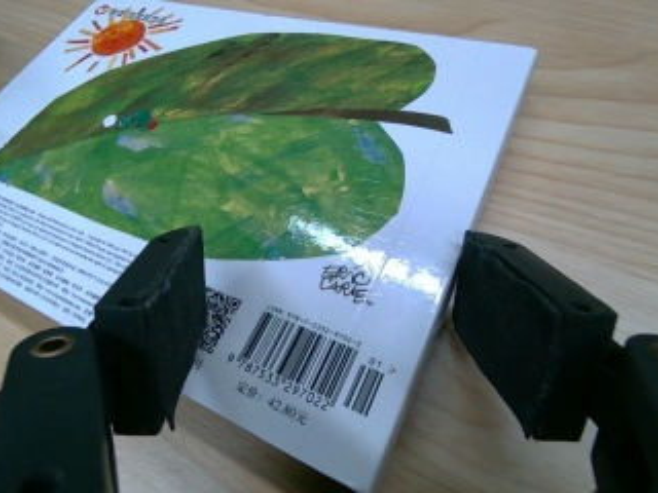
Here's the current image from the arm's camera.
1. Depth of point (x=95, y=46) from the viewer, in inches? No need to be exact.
The camera is 7 inches from point (x=95, y=46).
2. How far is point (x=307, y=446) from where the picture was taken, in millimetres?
Around 81 millimetres.
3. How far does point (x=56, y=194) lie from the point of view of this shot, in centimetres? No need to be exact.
Looks like 13 centimetres.
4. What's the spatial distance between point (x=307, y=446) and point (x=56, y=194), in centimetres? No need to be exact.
Estimated: 11 centimetres.
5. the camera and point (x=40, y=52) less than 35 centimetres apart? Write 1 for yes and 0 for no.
1
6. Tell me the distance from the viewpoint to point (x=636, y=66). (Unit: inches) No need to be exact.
About 6 inches from the camera.
